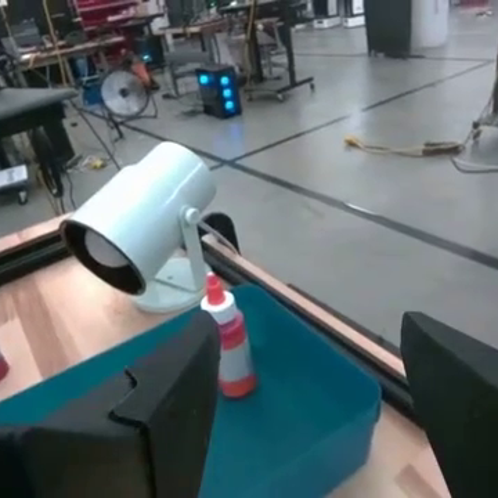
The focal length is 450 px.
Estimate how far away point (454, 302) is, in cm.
171.0
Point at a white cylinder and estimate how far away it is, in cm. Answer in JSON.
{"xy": [126, 220], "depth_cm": 44.0}
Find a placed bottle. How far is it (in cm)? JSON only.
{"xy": [237, 381], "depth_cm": 38.5}
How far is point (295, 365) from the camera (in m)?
0.405
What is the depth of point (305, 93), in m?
4.866
